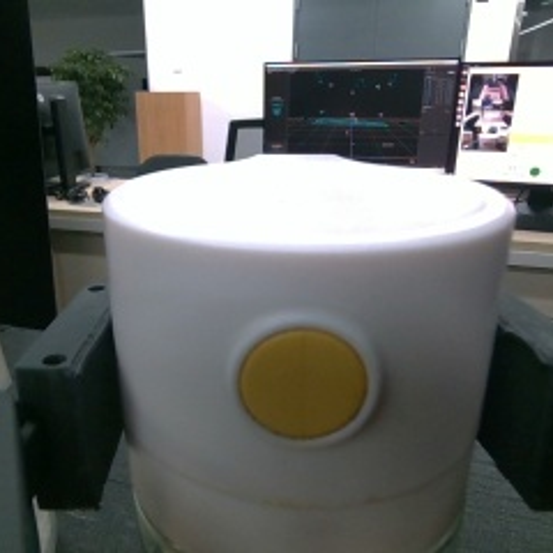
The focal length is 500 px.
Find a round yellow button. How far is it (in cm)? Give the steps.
Pixel: (302, 381)
Opposite edges: (238, 384), (367, 384)
Size in the image = 367 - 238 = 129 px
True size ~ 1.6 cm
Distance = focal length * true size / size in the image = 500 * 1.6 / 129 = 6.2 cm
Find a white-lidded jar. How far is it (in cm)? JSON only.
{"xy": [307, 268], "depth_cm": 5.9}
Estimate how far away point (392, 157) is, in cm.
157.0
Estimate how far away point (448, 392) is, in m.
0.069
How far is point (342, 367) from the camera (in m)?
0.062
